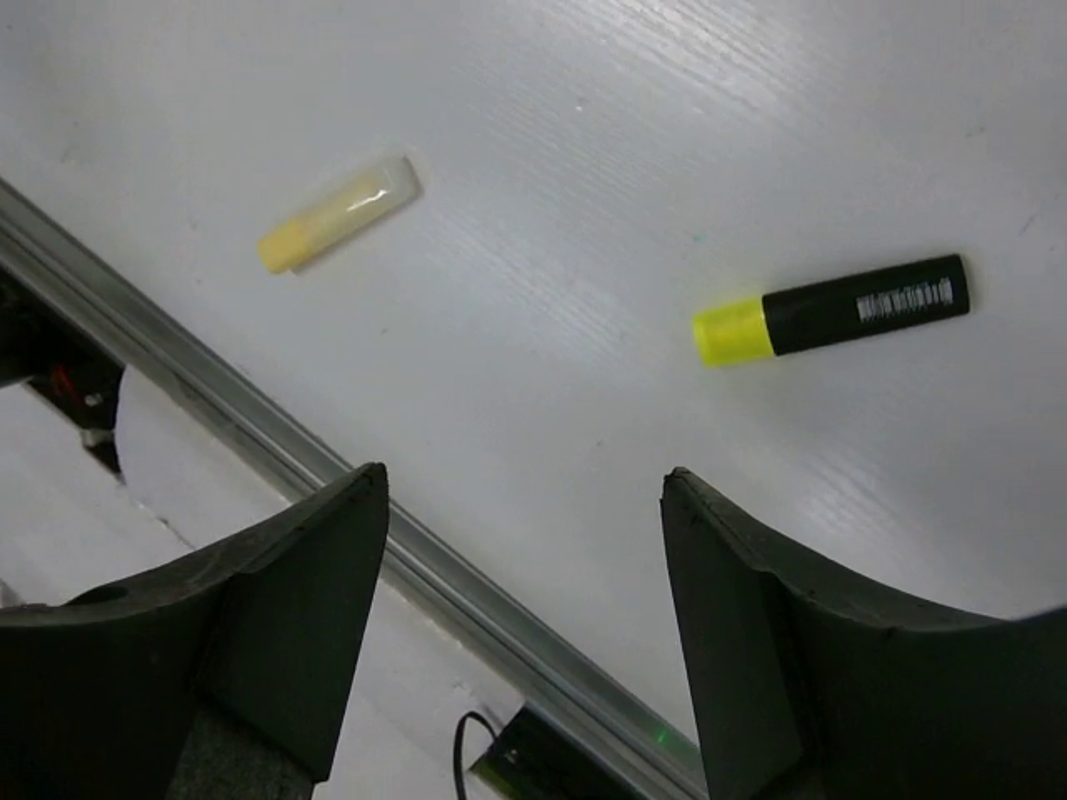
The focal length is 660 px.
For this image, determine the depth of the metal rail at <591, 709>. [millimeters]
430mm
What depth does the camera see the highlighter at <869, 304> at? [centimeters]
25.5cm
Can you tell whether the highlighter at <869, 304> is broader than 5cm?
Nope
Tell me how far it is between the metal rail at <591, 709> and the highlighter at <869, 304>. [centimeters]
31.5cm
